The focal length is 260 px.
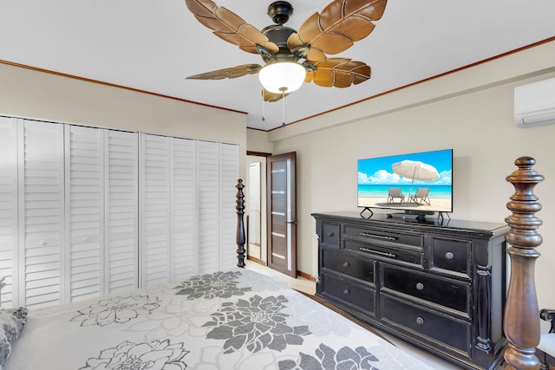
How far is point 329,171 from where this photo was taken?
383cm

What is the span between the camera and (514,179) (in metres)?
0.86

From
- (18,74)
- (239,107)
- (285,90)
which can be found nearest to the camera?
(285,90)

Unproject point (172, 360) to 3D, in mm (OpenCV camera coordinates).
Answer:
(-453, 757, 1129)

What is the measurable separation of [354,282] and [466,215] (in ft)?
4.15

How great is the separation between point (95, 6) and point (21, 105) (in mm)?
1507

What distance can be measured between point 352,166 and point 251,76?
1.78 meters

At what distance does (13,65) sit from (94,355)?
2.62 meters

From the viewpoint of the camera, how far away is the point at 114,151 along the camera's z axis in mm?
2799

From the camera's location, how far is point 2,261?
2.26m

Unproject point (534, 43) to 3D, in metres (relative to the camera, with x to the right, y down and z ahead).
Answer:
(1.91, -1.05, 1.95)

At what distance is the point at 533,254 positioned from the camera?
2.73 ft

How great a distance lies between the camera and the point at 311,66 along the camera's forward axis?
1.58 meters

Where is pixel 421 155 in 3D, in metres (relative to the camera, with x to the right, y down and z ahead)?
(1.42, -0.29, 2.60)

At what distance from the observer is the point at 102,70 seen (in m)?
2.42

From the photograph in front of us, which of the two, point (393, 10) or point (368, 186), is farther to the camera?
point (368, 186)

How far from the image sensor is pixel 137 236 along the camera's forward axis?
2.91 m

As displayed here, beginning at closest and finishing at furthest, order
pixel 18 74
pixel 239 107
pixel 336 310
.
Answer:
1. pixel 336 310
2. pixel 18 74
3. pixel 239 107

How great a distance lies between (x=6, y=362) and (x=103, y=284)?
1749 millimetres

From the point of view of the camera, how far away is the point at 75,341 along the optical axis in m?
1.26

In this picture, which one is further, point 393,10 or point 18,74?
point 18,74

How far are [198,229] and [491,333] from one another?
9.80 feet

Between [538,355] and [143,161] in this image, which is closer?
[538,355]
